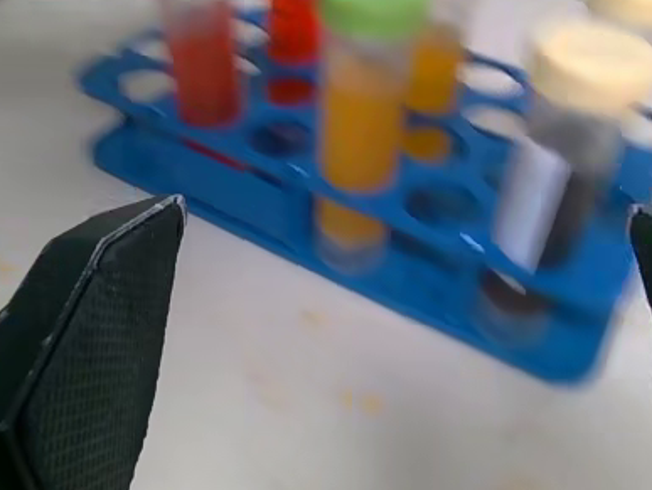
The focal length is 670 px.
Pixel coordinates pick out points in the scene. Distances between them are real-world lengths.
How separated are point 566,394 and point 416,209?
0.083 metres

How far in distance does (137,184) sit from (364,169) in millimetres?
120

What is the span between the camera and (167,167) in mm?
281

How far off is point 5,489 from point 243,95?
0.227m

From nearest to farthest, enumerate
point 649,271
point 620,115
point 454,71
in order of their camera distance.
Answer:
point 649,271, point 620,115, point 454,71

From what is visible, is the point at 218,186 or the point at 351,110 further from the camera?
the point at 218,186

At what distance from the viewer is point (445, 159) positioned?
0.873 ft

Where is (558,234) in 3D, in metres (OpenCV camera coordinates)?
(0.071, -0.003, 0.202)

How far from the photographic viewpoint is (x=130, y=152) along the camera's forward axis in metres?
0.313

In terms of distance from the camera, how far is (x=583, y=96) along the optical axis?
0.170 metres

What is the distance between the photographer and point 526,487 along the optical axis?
21.0 centimetres

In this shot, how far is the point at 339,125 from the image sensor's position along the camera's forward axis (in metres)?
0.221

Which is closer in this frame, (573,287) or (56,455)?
(56,455)

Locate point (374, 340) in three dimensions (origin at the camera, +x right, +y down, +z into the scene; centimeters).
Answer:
(1.8, 3.5, 24.9)

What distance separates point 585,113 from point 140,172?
200 mm

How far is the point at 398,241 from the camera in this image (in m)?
0.270

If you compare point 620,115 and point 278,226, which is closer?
point 620,115

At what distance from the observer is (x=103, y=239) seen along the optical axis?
7.5 cm

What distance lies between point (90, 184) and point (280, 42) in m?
0.107

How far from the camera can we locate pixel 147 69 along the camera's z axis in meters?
0.291

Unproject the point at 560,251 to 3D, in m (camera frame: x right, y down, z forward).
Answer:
(0.073, 0.002, 0.206)

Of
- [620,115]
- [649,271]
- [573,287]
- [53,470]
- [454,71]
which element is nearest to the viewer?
[53,470]

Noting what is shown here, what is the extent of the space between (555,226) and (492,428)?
7.3cm
